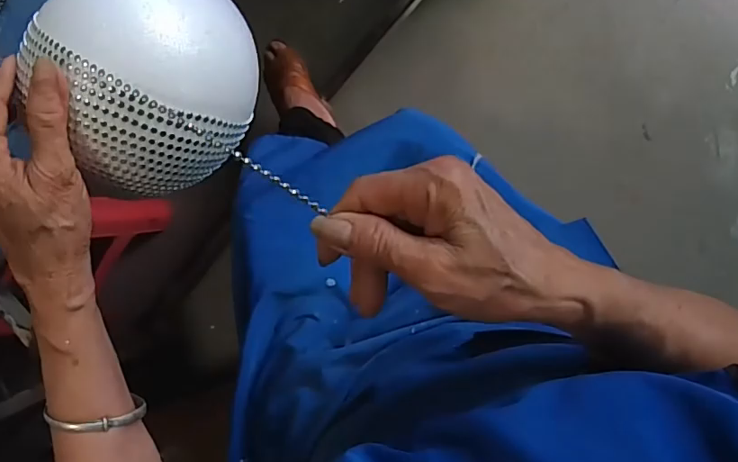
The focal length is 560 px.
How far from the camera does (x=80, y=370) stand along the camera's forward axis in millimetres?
263

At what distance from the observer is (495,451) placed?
0.716ft

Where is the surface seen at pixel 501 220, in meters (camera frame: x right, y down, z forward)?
(0.058, -0.006, 0.235)

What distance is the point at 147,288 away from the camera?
1.074m

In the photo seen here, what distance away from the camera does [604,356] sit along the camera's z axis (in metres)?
0.292

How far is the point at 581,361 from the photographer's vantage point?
30.0 centimetres

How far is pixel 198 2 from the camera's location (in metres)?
0.269

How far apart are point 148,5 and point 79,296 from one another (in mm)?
156

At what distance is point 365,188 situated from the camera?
9.72 inches

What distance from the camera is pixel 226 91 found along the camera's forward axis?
11.27 inches

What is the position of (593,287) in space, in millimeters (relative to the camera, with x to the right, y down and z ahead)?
(106, 23, 241)

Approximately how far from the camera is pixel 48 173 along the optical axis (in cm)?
23.3

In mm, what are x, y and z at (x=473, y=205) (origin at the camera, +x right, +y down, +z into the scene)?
(44, -11, 231)

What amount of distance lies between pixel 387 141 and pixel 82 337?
1.211 ft

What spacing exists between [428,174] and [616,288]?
0.108m
